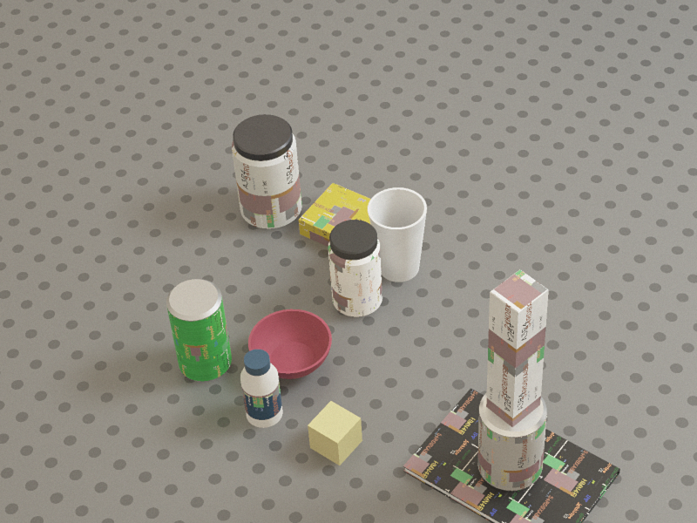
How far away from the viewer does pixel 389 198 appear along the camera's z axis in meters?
1.948

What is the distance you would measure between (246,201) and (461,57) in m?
0.454

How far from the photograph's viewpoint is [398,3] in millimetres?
2375

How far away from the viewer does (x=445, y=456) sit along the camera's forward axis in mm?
1775

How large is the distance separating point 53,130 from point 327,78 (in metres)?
0.405

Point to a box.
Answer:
(516, 347)

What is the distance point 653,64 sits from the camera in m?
2.249

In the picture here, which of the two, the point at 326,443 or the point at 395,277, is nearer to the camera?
the point at 326,443

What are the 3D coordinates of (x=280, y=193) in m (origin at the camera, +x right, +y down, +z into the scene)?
(-0.089, -0.089, 2.004)

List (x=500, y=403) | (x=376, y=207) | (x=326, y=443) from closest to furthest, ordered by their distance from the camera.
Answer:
(x=500, y=403), (x=326, y=443), (x=376, y=207)

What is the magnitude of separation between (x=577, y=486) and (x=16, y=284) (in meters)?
0.778

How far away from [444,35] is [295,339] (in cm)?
63.4

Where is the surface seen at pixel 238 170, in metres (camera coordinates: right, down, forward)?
(-0.143, -0.118, 1.993)

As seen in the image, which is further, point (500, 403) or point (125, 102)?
point (125, 102)

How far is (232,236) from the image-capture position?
204.8 centimetres

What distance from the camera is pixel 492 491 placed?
68.48 inches

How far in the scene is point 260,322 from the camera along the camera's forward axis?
6.208ft

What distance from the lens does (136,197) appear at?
210.8cm
